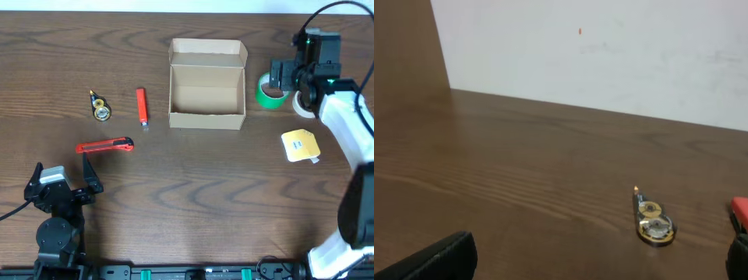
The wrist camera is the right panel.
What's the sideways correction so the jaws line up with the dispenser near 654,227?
62 millimeters to the right

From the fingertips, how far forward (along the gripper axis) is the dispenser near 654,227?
177 millimeters

